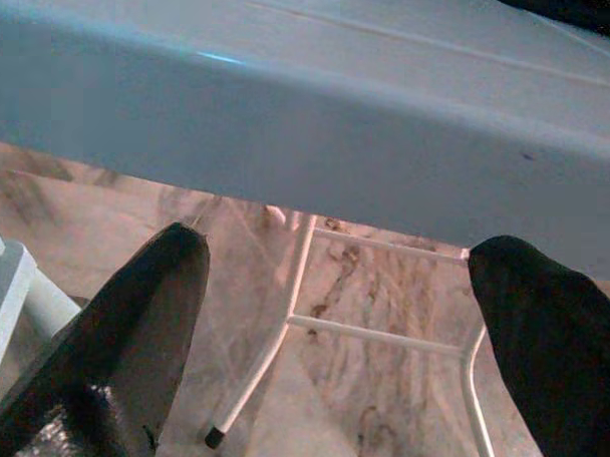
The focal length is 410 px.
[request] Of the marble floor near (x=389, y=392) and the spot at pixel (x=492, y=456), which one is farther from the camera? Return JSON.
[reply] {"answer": "marble floor near (x=389, y=392)"}
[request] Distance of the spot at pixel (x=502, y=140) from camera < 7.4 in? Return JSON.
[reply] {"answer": true}
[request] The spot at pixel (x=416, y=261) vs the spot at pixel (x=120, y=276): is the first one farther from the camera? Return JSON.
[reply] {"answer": true}
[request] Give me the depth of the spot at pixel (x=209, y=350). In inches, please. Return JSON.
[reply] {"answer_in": 32.4}
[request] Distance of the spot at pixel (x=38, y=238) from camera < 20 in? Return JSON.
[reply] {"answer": false}
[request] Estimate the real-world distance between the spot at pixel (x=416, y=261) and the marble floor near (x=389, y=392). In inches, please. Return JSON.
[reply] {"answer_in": 13.8}
